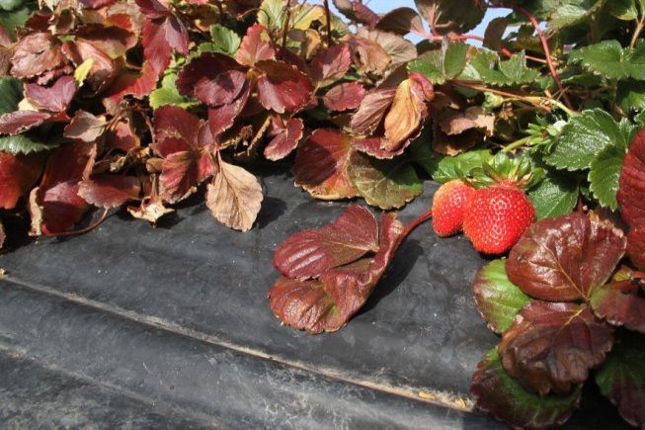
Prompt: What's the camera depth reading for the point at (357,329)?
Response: approximately 53.3cm

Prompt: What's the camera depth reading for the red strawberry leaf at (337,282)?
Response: approximately 53.4cm

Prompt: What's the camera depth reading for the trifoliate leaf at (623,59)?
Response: approximately 57.2cm

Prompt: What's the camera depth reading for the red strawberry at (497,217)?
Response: approximately 54.4cm

